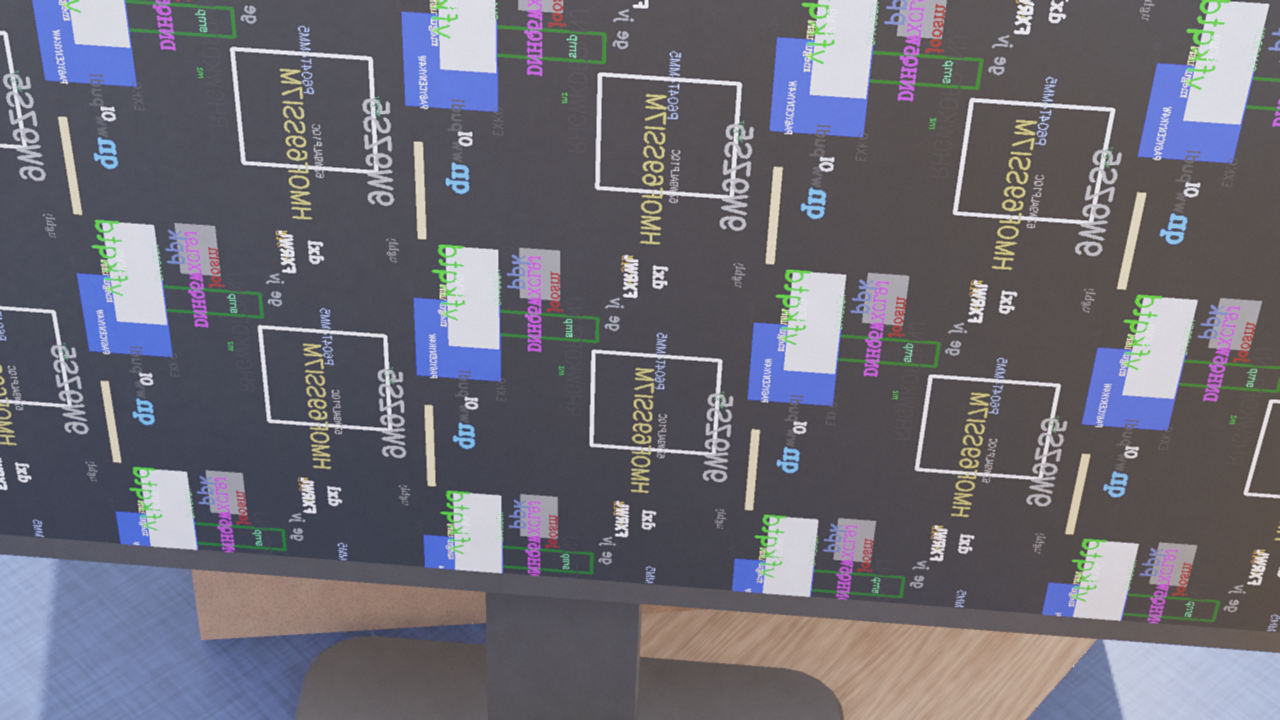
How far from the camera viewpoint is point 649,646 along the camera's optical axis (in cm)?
101.5

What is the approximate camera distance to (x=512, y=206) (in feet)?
2.404

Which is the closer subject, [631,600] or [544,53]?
[544,53]

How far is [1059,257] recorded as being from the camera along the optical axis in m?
0.730

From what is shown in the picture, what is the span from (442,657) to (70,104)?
1.146 feet

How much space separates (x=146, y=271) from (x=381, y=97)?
107mm

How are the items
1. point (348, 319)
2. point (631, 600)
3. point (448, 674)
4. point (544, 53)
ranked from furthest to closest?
point (448, 674), point (631, 600), point (348, 319), point (544, 53)

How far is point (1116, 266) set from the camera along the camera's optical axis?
730mm

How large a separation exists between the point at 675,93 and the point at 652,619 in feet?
1.232

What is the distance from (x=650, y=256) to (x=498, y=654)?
0.680 ft

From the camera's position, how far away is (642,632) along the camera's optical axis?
1.021 metres

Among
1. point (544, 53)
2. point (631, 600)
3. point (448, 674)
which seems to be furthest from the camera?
point (448, 674)

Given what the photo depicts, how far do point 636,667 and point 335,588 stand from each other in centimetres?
16.9

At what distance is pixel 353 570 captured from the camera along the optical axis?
847 mm

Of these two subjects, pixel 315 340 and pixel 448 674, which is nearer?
pixel 315 340

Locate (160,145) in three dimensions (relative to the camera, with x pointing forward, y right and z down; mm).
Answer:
(727, -144, -64)

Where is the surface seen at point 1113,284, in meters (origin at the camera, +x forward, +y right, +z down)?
(0.735, 0.144, -0.023)

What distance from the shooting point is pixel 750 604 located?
843 mm

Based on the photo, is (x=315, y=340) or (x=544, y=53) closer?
(x=544, y=53)

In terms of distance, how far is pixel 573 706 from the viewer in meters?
0.901

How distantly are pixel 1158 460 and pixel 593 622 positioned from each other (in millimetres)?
213

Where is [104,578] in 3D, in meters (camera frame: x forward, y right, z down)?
(1.035, -0.229, 0.093)

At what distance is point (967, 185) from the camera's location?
714 mm
